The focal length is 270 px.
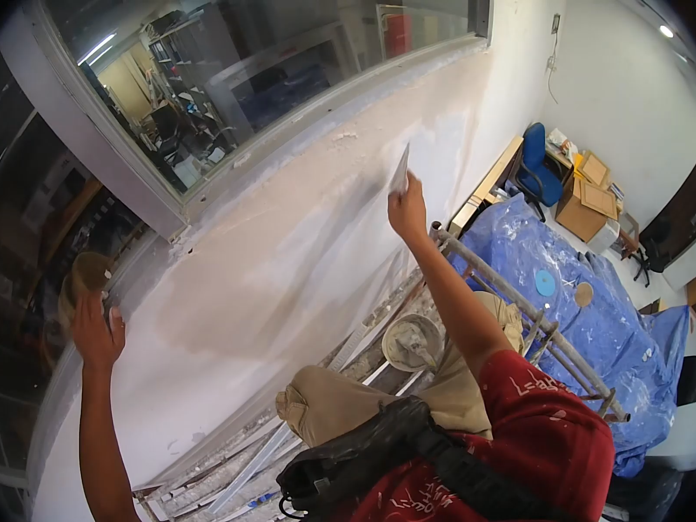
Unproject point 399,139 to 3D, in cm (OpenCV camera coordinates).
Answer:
(12.4, -28.9, 58.4)

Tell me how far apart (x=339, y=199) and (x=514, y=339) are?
492mm

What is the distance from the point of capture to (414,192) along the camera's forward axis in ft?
1.60

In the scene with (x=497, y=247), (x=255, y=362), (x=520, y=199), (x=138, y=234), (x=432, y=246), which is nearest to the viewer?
(x=138, y=234)

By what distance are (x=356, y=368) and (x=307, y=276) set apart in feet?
1.12

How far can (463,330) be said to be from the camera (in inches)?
16.13

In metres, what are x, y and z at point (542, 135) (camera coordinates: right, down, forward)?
(2.362, -1.520, 2.350)

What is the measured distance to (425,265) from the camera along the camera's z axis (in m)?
0.46

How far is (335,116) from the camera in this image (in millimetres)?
398

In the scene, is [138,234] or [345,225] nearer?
[138,234]

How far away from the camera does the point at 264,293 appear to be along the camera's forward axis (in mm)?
571

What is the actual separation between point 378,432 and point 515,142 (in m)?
2.67

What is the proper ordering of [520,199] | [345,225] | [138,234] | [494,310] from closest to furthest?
1. [138,234]
2. [494,310]
3. [345,225]
4. [520,199]

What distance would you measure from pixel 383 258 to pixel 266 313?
52.9 cm

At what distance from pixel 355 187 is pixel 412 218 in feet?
0.55

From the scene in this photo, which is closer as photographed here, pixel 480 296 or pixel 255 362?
pixel 480 296

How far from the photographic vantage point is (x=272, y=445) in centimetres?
68.2

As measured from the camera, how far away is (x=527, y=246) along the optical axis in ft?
4.41

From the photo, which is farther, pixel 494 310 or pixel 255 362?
pixel 255 362

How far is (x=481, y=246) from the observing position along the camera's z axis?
4.316 ft

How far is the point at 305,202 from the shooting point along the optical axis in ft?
1.60

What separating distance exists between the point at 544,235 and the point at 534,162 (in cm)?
147.1

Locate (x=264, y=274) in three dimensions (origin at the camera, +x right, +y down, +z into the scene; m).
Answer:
(-0.169, 0.027, 0.525)
